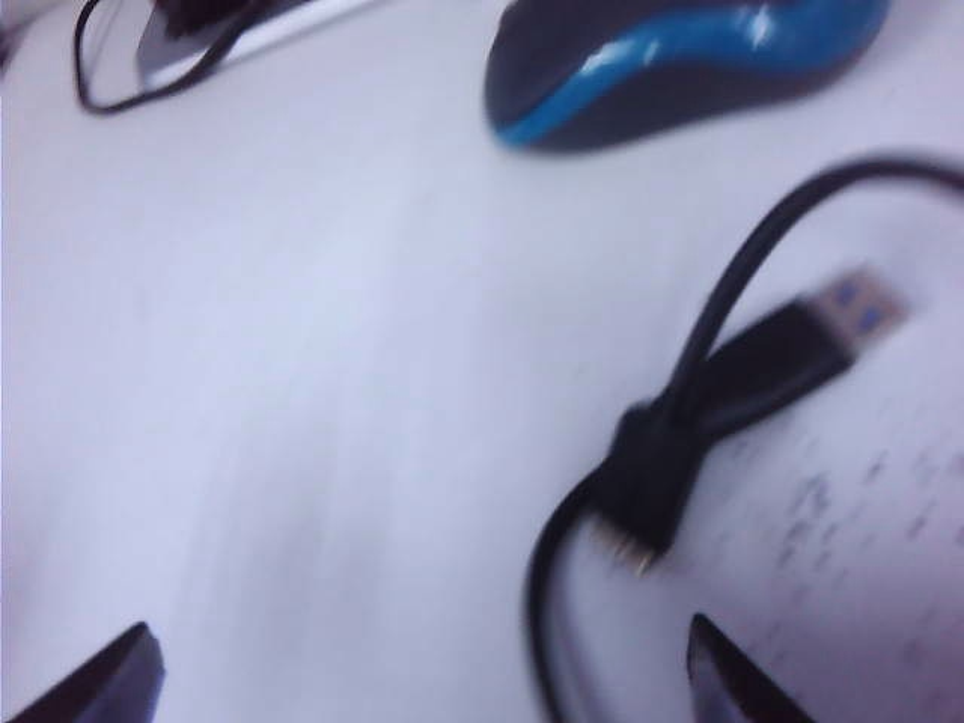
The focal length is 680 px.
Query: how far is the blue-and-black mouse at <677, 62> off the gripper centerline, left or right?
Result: Right by 47 mm.
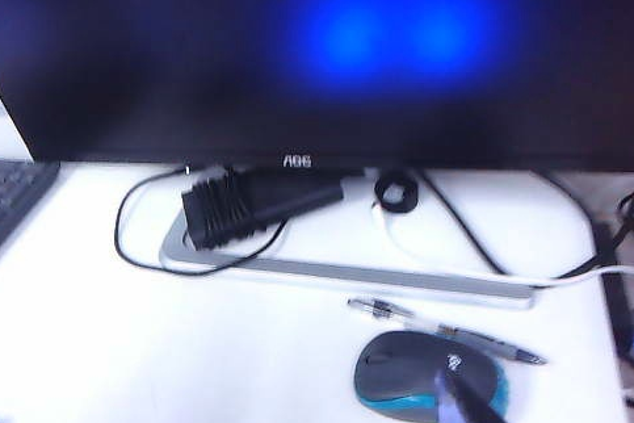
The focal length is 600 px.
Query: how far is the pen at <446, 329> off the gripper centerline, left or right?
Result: Right by 135 mm.
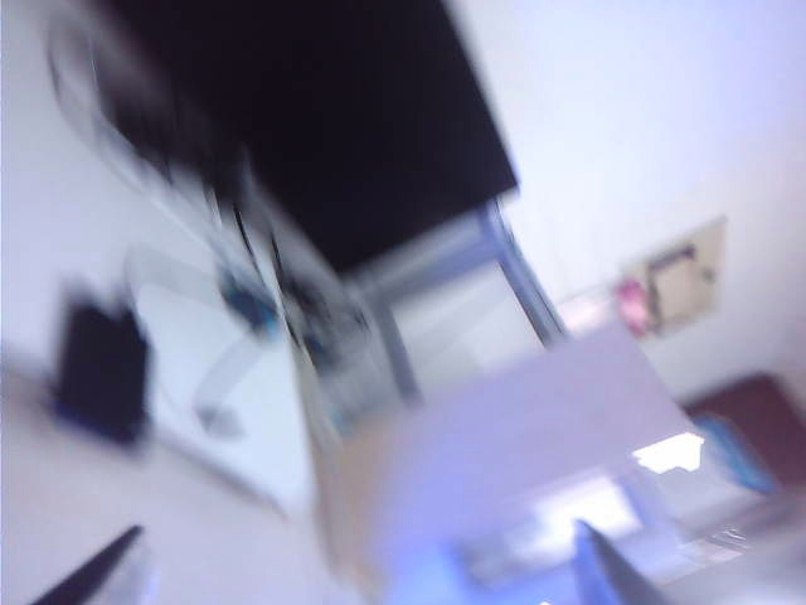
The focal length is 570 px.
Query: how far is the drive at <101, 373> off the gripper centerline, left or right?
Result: Left by 217 mm.
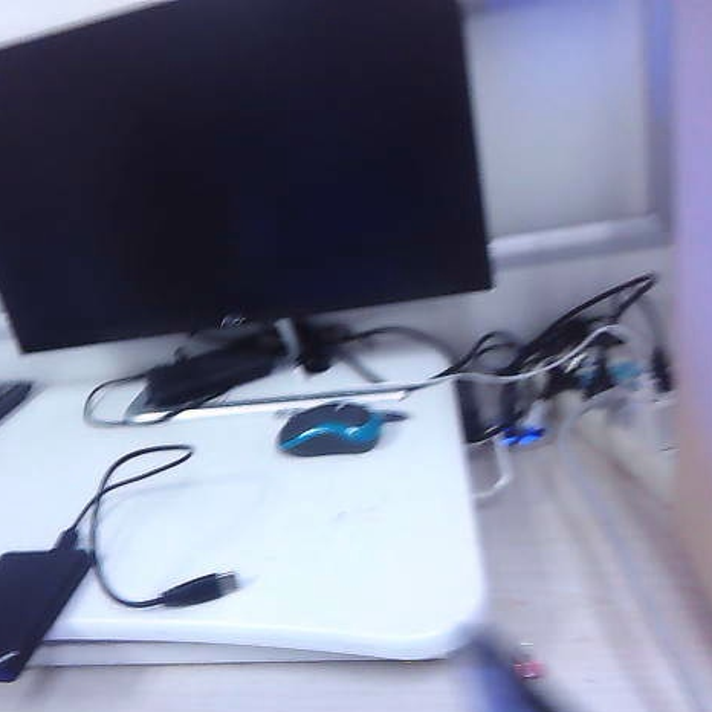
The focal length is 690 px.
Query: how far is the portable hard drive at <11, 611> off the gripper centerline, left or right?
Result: Left by 179 mm.
